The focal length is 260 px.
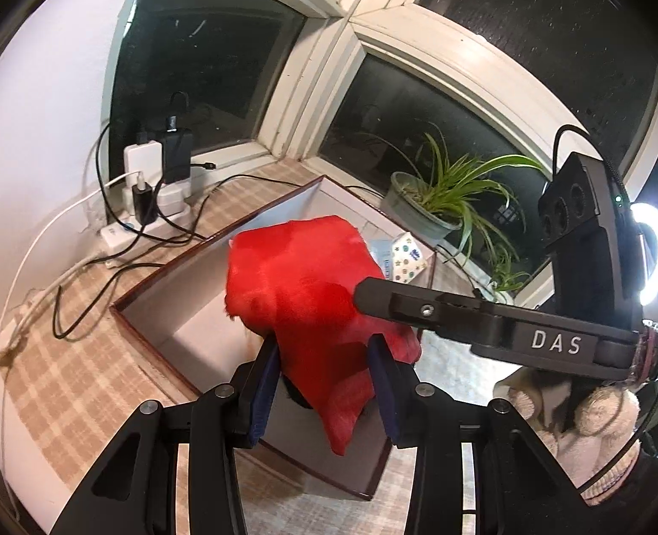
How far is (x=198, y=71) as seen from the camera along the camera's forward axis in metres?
0.26

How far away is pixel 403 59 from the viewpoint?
0.38m

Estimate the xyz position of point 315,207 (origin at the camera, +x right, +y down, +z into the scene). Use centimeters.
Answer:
(-1.9, -8.6, 37.3)

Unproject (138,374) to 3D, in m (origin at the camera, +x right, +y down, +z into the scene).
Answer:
(-0.168, 0.094, 0.171)

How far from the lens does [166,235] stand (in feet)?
0.88

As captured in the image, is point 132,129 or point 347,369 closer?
point 347,369

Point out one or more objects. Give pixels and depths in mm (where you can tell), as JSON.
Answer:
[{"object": "red cloth", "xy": [306, 297], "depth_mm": 115}, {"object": "checked desk", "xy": [76, 373]}]

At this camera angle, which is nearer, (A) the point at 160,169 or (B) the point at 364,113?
(A) the point at 160,169

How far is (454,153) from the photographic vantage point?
47.1 cm

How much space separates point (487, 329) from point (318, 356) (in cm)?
7.6

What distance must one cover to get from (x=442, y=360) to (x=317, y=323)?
12.02 inches

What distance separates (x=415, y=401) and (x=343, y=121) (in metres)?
0.60

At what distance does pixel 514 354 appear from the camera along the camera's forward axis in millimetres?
63

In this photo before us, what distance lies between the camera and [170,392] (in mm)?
150

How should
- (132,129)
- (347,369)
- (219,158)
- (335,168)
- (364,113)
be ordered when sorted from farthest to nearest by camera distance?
(335,168) > (364,113) > (219,158) > (132,129) > (347,369)

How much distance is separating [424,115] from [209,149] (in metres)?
0.43

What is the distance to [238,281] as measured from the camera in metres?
0.11

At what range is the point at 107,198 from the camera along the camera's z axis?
0.21 metres
